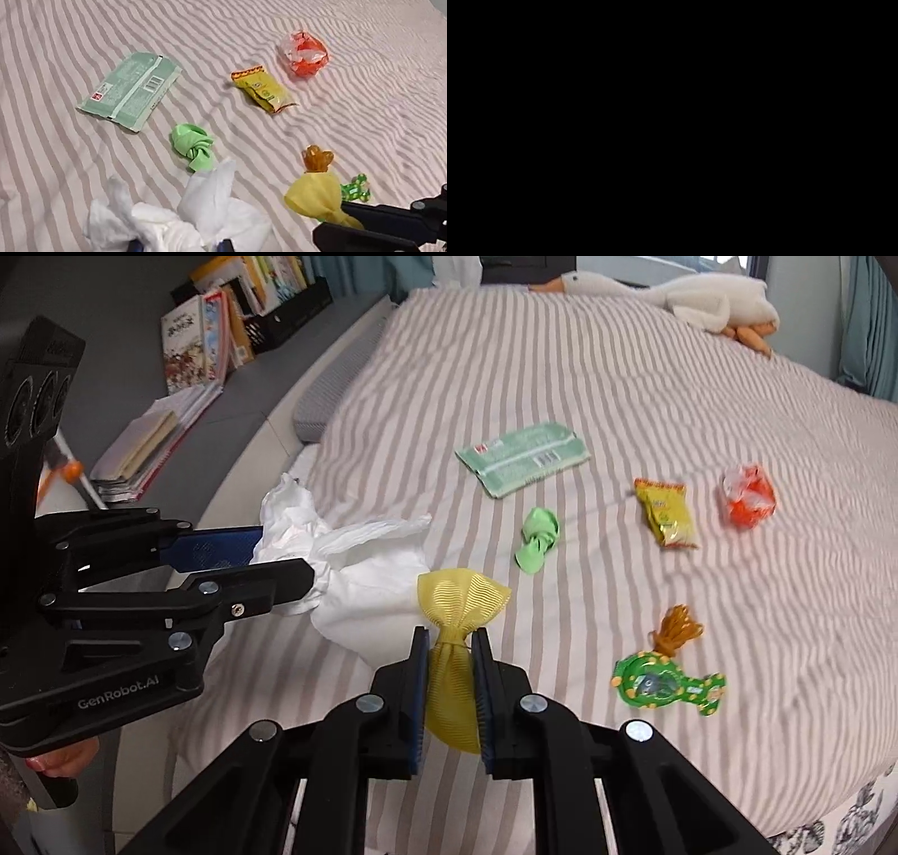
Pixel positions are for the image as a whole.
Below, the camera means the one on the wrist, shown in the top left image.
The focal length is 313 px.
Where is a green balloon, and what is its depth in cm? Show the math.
Pixel: (192, 145)
Endpoints: (181, 157), (208, 134)
Apparent span = √((208 - 181)² + (157 - 134)²) = 35 px
True span ≈ 3.9 cm
Distance = focal length × true span / apparent span = 313 × 3.9 / 35 = 34.9 cm
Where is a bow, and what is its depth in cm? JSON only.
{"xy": [311, 195], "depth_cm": 14.5}
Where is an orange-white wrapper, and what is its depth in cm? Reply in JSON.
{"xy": [303, 52], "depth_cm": 47.9}
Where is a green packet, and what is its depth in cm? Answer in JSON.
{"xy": [128, 91], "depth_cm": 39.1}
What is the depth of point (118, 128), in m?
0.359
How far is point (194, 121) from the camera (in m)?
0.386
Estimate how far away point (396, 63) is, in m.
0.599
